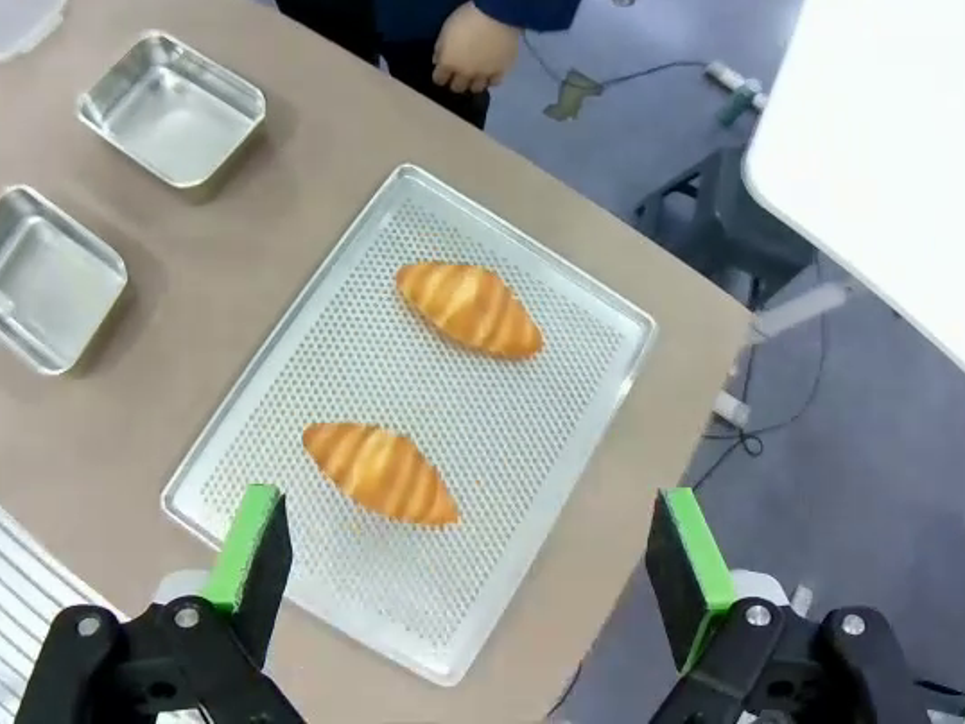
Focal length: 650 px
Question: Which of the croissant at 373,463 or the tray at 508,429 would leave less free room in a box after being packed?
Answer: the tray

Question: Should the robot plan a wider path for the tray at 508,429 than for the croissant?
Answer: yes

